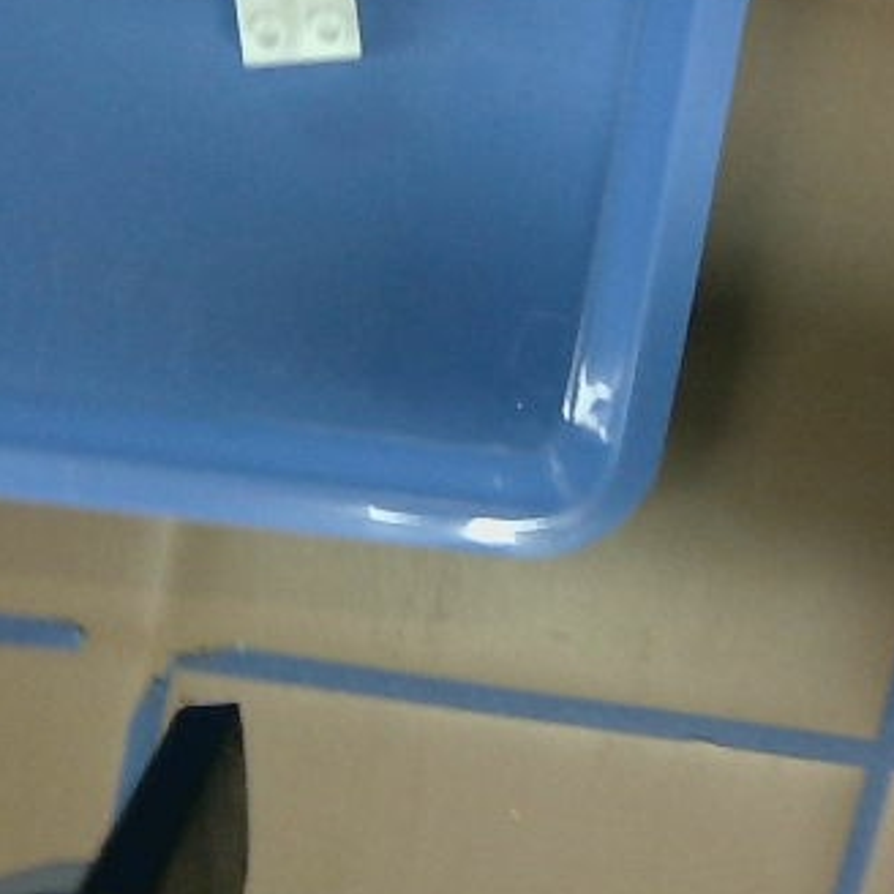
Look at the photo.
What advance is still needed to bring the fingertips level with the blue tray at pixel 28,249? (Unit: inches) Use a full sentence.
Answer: The approach-axis offset between the TCP and the blue tray at pixel 28,249 is 8 in.
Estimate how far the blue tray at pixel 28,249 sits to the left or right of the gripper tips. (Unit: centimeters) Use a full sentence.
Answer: The sideways correction needed to align the end effector with the blue tray at pixel 28,249 is 16 cm left.
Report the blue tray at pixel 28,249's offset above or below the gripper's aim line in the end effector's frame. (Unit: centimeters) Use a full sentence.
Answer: The up/down move of the end effector in its own frame that lines it up with the blue tray at pixel 28,249 is 4 cm up.
